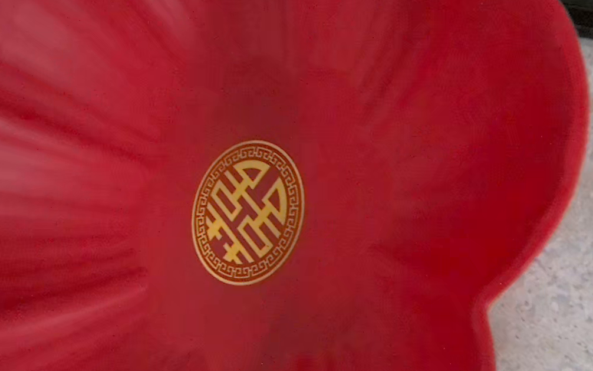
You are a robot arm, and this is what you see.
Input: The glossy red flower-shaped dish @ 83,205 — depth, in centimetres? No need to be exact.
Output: 22 centimetres.
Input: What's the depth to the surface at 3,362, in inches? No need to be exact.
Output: 7 inches.
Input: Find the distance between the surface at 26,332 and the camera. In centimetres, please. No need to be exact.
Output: 20 centimetres.
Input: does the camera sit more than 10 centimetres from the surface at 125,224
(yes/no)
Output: Yes.
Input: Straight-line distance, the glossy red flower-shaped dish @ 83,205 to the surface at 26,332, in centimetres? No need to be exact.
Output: 6 centimetres.
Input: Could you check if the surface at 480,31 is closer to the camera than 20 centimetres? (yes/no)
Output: Yes.
